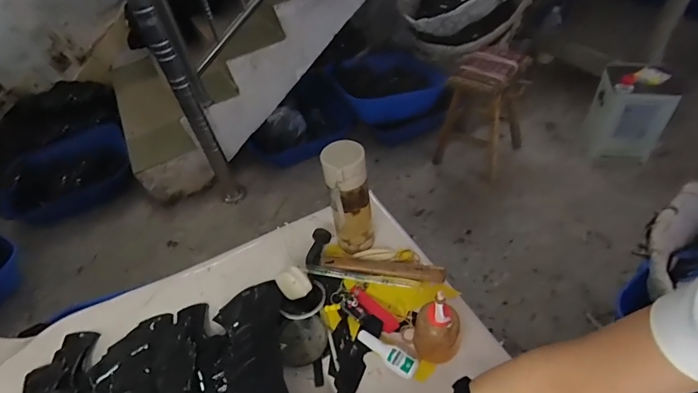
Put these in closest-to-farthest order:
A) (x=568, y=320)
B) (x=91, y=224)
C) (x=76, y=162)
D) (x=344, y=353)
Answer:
1. (x=344, y=353)
2. (x=568, y=320)
3. (x=91, y=224)
4. (x=76, y=162)

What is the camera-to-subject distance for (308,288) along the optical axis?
62.8 centimetres

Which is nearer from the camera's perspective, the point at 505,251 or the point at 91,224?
the point at 505,251

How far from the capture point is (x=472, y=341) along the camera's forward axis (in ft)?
1.928

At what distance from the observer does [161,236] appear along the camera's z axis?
1.656m

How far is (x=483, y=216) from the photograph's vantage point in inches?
60.53

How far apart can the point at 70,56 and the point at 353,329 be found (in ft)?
7.900

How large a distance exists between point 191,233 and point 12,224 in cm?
71.4

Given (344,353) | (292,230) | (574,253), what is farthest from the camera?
(574,253)

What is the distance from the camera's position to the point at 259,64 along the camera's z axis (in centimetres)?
166.1

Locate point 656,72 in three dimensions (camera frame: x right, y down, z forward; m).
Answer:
(1.147, -0.464, 1.474)

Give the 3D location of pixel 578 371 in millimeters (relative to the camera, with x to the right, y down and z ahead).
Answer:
(200, 153, 345)

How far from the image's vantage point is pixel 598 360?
1.102ft

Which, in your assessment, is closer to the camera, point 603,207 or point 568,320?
point 568,320

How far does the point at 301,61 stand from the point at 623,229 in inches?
55.71

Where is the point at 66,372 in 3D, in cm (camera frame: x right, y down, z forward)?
(-42.5, 26.5, 59.5)

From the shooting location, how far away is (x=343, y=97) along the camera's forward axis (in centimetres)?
172.7

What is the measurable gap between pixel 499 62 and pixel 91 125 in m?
1.952

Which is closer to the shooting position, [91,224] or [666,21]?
[666,21]

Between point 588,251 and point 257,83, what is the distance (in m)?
1.444

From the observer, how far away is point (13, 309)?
1.428 meters

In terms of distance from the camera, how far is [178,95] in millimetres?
1432

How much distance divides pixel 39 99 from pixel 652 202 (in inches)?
107.80
